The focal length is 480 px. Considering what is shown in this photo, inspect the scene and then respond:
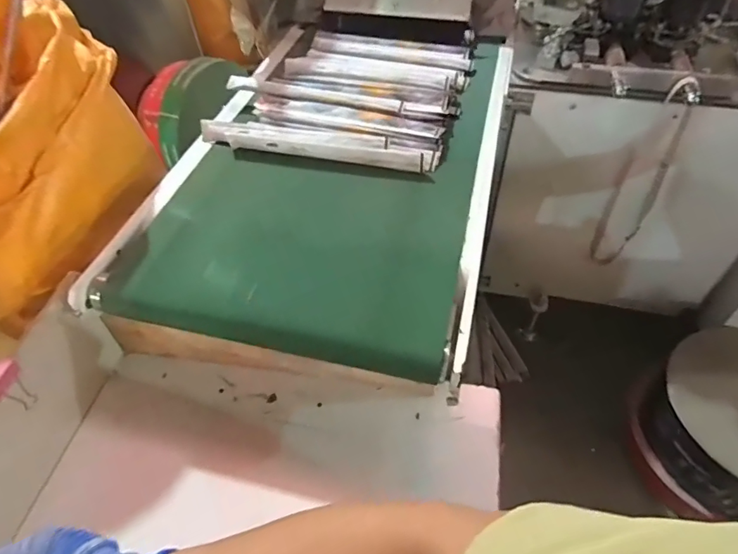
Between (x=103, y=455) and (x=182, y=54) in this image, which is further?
(x=182, y=54)

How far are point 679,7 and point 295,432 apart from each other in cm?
86.3

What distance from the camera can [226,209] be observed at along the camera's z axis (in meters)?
0.62

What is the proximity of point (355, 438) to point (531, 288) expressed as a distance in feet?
2.25

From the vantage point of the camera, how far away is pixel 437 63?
0.81 meters

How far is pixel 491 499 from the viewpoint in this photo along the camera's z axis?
1.660ft

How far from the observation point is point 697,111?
0.74m

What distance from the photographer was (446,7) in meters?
0.83

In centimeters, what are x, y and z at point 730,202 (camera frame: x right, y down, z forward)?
(63.5, -13.1, 83.7)

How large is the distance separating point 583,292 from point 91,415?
96.0 centimetres

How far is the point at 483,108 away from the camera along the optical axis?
0.73m

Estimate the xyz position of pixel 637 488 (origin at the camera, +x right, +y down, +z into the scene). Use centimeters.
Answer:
(54.2, 42.7, 96.1)

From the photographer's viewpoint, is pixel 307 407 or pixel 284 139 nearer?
pixel 307 407

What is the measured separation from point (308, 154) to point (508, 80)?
1.245ft

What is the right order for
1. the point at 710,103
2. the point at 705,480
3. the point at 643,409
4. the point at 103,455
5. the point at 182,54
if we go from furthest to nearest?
the point at 182,54
the point at 643,409
the point at 705,480
the point at 710,103
the point at 103,455

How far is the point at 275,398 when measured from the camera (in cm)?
59.3

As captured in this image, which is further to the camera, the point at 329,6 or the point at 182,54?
the point at 182,54

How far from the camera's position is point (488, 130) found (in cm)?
68.5

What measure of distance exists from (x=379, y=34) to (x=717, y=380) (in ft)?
2.92

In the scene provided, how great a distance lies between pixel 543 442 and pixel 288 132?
83.7cm

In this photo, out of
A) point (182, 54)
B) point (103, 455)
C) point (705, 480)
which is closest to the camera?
point (103, 455)

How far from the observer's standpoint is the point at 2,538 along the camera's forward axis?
484 millimetres

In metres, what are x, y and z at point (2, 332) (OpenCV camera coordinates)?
(-0.485, 0.073, 0.630)
